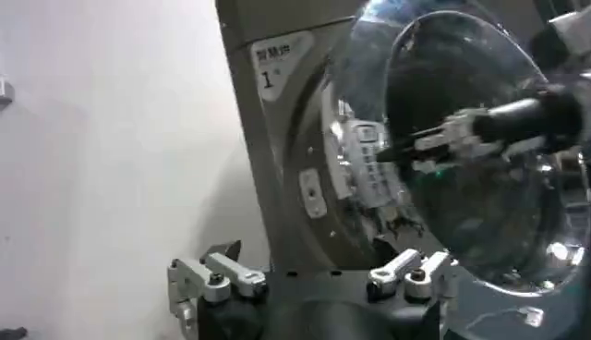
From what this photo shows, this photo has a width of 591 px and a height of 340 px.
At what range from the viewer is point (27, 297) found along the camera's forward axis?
1143mm

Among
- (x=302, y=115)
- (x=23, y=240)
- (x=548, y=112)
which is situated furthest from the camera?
(x=23, y=240)

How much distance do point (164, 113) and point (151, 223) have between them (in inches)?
18.83

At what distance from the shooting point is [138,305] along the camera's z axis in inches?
45.96

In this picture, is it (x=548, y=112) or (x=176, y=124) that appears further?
(x=176, y=124)

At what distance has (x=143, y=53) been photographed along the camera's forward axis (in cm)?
139.2

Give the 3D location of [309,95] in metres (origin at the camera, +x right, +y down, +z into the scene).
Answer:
(0.025, -0.143, 0.559)

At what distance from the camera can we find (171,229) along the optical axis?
4.055 ft

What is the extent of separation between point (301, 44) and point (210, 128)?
854mm

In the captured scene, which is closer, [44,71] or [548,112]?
[548,112]

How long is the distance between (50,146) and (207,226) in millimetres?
753

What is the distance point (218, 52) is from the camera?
4.631ft

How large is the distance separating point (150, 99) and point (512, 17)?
131.4 centimetres

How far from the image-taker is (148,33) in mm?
1414

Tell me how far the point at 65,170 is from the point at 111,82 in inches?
16.78

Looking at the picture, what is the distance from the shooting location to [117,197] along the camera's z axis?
4.100 feet

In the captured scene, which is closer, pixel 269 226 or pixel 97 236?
pixel 269 226

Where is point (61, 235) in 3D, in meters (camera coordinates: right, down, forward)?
(-0.934, 0.243, 1.202)

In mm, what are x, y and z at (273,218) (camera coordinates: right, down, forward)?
(-41, 81, 555)

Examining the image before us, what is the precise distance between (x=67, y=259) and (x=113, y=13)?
1117 millimetres

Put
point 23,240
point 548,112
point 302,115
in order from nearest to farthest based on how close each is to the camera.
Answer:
1. point 548,112
2. point 302,115
3. point 23,240

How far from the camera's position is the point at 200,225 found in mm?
1245

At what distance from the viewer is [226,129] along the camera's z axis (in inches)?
52.54
